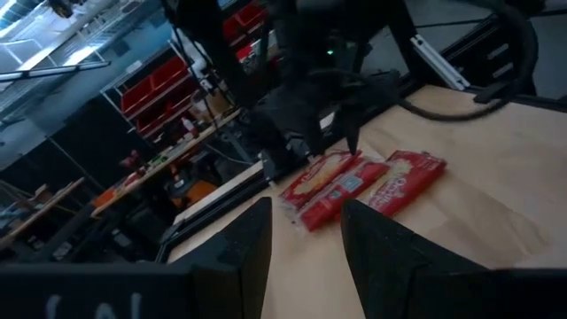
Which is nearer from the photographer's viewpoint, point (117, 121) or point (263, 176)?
point (263, 176)

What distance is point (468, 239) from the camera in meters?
0.299

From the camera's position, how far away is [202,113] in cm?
299.1

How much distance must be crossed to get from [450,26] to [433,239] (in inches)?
132.15

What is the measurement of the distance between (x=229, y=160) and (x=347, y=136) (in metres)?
3.006

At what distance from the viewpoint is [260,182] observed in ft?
2.251

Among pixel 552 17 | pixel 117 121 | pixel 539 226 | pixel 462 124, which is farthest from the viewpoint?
pixel 117 121

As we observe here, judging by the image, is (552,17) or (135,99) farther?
(135,99)

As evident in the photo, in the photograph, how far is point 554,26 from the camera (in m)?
2.040

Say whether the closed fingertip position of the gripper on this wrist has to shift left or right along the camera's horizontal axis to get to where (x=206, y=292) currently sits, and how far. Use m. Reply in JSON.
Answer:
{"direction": "left", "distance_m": 0.021}

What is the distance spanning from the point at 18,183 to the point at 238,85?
4.922 meters

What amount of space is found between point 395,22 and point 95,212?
311.0 cm

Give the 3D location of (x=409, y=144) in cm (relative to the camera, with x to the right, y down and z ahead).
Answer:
(21.3, -3.0, 48.9)

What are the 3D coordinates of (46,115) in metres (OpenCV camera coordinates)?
(-3.626, -0.707, 4.306)

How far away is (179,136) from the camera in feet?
10.344

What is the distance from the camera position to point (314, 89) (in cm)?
29.4

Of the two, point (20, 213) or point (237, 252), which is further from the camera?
point (20, 213)

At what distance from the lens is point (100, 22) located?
4228 mm

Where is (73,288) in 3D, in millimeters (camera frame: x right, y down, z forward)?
(-25, 15, 34)

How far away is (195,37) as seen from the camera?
0.483 metres

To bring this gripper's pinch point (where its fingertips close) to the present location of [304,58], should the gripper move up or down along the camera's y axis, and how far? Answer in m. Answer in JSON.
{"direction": "up", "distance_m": 0.129}

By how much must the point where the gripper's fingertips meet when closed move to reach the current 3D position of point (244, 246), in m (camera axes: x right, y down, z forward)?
(-0.019, 0.001, -0.043)

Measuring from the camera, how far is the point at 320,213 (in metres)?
0.443

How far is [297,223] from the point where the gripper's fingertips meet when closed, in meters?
0.373

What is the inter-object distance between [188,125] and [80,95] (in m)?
2.576

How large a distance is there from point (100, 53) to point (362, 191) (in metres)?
5.200

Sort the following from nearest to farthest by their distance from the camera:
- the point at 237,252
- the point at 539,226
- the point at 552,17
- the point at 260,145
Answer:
the point at 237,252 → the point at 539,226 → the point at 260,145 → the point at 552,17
